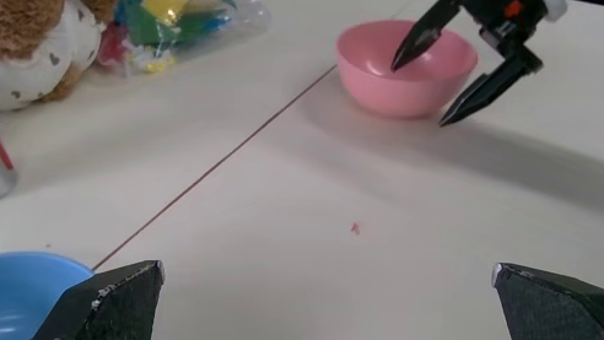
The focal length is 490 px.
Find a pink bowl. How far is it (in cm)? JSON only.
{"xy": [419, 90], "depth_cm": 37.3}
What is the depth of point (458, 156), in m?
0.393
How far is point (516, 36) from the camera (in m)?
0.343
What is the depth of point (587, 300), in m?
0.074
